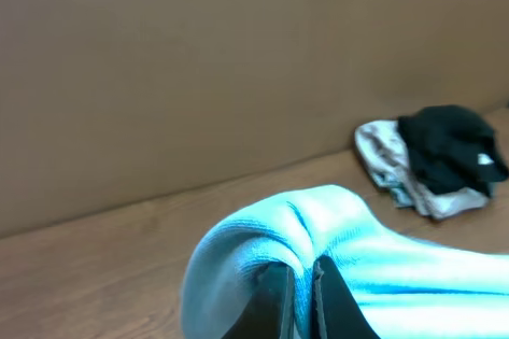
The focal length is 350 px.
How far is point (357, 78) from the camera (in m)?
0.736
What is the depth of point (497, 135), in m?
0.995
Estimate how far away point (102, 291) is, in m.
0.626
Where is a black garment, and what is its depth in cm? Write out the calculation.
Pixel: (446, 133)
Edge pixels: (411, 169), (494, 138)
Span in pixels = √((494 − 411)² + (169 − 138)²) = 89 px
True span ≈ 18.5 cm
Distance = focal length × true span ÷ span in pixels = 350 × 18.5 ÷ 89 = 72.8 cm
